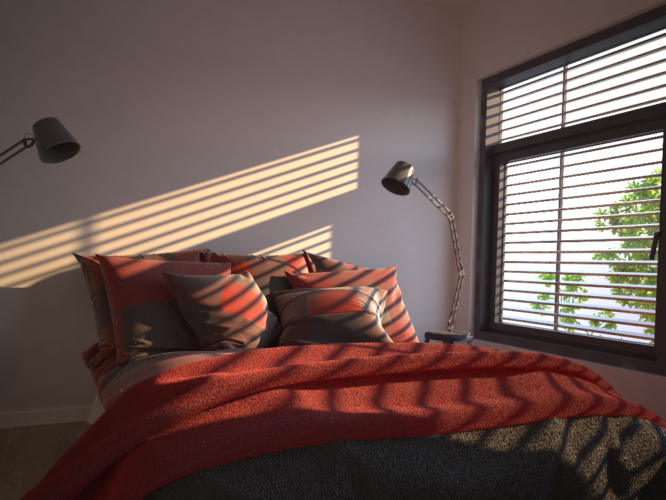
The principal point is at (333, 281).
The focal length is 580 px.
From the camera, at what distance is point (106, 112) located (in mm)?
3363

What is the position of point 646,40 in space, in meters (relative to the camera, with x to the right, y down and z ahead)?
(1.76, -1.36, 3.25)

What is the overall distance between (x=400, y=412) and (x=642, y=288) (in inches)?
86.3

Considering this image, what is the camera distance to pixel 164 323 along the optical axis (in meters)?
2.81

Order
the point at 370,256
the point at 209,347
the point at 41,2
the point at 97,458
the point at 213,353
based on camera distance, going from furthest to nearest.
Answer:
1. the point at 370,256
2. the point at 41,2
3. the point at 209,347
4. the point at 213,353
5. the point at 97,458

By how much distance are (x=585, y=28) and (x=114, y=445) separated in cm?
340

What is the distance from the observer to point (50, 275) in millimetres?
3272

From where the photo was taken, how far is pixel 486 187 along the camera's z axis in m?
4.29

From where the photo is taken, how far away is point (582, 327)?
143 inches

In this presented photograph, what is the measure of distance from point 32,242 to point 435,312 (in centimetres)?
279

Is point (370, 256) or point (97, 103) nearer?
point (97, 103)

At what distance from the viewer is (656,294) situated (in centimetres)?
313

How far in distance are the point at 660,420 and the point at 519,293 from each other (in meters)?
1.96

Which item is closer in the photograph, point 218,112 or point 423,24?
point 218,112

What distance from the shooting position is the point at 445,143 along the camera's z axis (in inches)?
174

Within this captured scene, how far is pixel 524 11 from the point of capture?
385 cm

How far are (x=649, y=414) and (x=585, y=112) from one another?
2.16m

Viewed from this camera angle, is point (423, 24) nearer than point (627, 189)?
No

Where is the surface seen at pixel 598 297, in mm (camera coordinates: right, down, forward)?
(1620, 94, 3519)

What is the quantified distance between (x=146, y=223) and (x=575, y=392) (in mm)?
2565

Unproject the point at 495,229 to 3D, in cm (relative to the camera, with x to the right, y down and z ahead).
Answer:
(121, -39, 428)

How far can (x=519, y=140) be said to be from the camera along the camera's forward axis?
4.03 metres

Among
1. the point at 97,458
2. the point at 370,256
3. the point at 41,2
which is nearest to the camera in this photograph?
the point at 97,458
